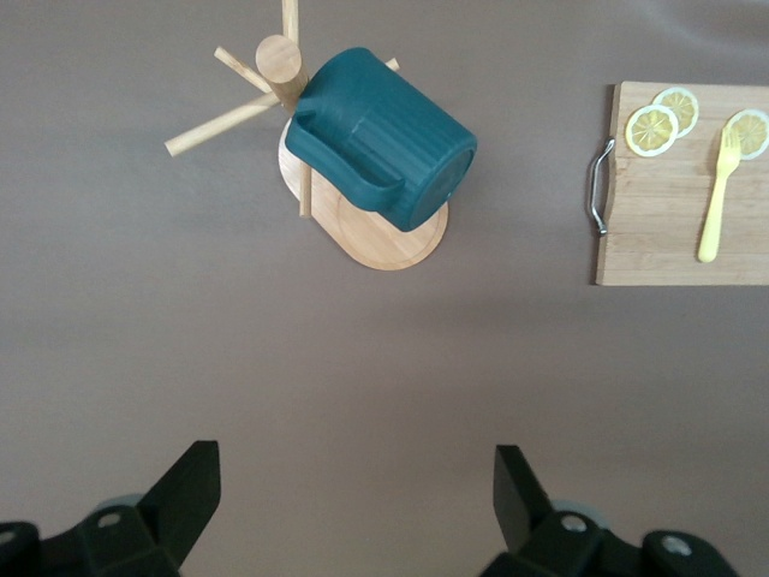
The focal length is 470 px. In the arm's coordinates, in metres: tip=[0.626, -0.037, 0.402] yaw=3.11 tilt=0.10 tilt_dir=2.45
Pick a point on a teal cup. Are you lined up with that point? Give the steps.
Teal cup: pixel (382, 143)
Where the gripper would land: (353, 296)
Offset right in the picture ~ 0.020 m
Offset up in the picture ~ 0.132 m
Picture right, in the arm's axes = (cos(yaw), sin(yaw)) = (cos(3.11), sin(3.11)) = (-1.000, 0.032)
Picture up, in the arm's axes = (-sin(yaw), cos(yaw)) = (-0.032, -1.000)
Move = offset right * picture right + offset up * picture up = 0.020 * (-1.000, 0.032) + 0.132 * (-0.032, -1.000) = (-0.024, -0.131) m
New position = tip + move = (0.626, -0.037) + (-0.024, -0.131) = (0.602, -0.168) m
Distance to move = sqrt((-0.024)**2 + (-0.131)**2) = 0.133 m
Lined up (within 0.02 m)? 0.133 >= 0.02, so no
